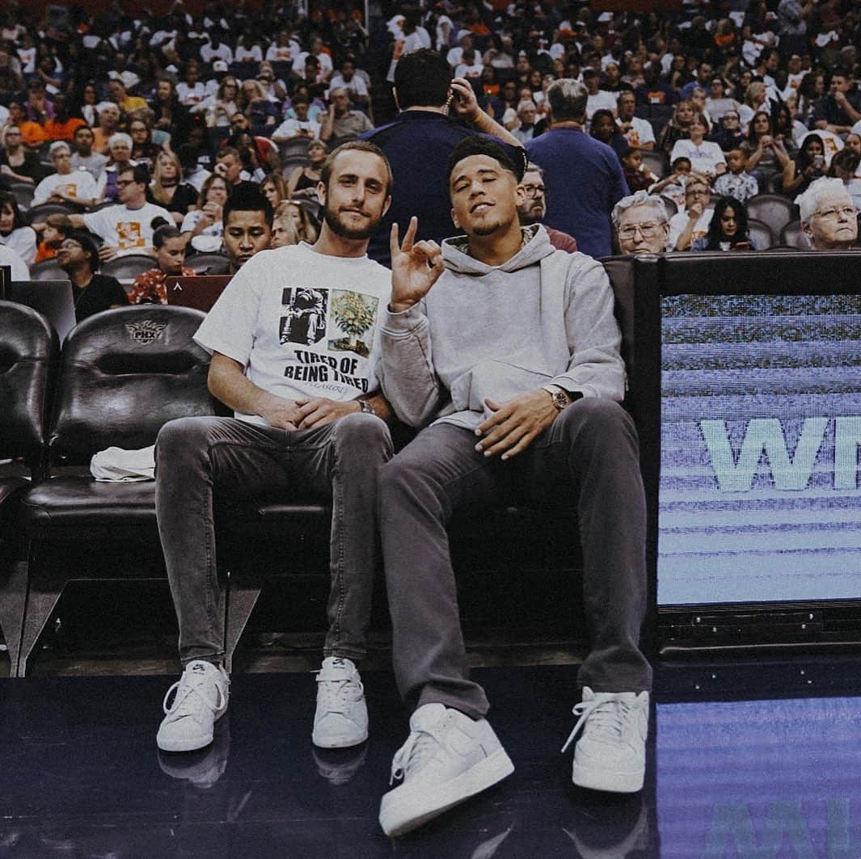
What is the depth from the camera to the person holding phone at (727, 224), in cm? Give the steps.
Edges: (693, 246), (754, 246)
True size across the view ~ 30.5 cm
Apparent size = 754 - 693 = 61 px
Focal length ~ 1000 px
Distance = focal length * true size / apparent size = 1000 * 30.5 / 61 = 500.0 cm
